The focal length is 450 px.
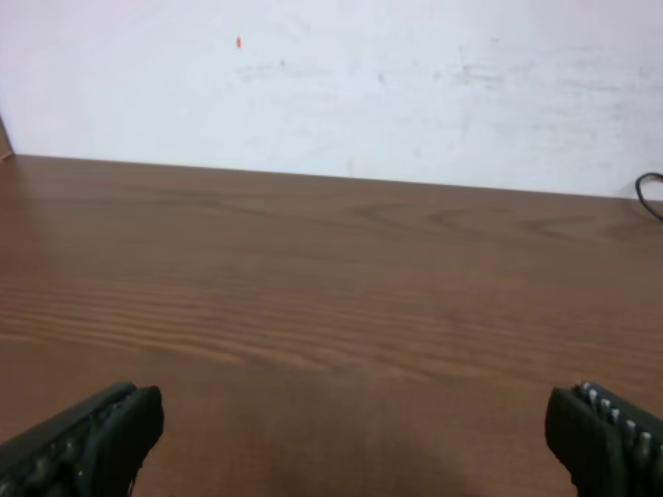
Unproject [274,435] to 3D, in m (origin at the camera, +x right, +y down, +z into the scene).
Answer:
(-0.035, 0.116, 0.279)

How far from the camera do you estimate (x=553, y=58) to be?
50.7 cm

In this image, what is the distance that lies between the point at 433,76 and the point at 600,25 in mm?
192

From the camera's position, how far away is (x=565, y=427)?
8.6 cm

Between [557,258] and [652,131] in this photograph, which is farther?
[652,131]

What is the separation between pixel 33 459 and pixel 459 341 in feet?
1.052

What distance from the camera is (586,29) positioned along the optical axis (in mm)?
488

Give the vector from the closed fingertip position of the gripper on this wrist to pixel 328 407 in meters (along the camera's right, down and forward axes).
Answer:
(-0.007, 0.071, 0.201)

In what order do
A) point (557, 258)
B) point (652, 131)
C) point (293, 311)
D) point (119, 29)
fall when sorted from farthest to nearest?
point (119, 29) > point (652, 131) > point (557, 258) > point (293, 311)

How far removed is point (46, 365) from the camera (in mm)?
330

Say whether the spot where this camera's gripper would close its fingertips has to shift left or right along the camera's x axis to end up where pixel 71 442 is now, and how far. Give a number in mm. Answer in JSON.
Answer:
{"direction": "left", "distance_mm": 45}

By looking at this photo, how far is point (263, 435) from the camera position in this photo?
0.917 ft

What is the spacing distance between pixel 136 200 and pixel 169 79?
168 millimetres

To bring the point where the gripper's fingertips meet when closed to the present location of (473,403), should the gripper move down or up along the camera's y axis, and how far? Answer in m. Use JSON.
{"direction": "down", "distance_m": 0.072}

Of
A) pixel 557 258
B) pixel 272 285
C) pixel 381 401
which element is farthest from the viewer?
pixel 557 258

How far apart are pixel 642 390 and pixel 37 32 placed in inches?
29.98

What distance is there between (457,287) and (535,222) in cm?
17.7

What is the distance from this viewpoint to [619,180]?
0.568m

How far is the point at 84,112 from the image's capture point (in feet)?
2.092

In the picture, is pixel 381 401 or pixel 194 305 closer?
pixel 381 401

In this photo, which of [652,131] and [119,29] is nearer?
[652,131]

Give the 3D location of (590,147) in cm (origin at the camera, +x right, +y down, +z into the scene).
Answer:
(33.2, -13.0, 55.2)

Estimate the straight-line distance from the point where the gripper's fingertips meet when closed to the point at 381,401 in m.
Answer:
0.219

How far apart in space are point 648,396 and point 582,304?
104 mm

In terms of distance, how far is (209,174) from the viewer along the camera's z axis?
626 millimetres

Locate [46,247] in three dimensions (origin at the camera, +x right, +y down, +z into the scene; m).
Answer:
(-0.287, -0.001, 0.467)

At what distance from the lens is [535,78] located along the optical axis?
0.522m
